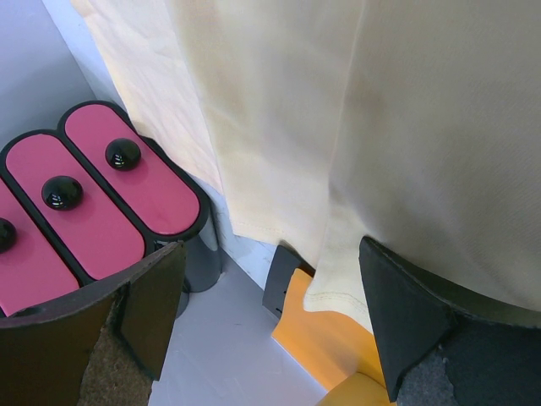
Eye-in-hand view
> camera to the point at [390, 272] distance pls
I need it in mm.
109 mm
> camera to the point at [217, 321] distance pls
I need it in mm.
433 mm
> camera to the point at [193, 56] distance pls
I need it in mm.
145 mm
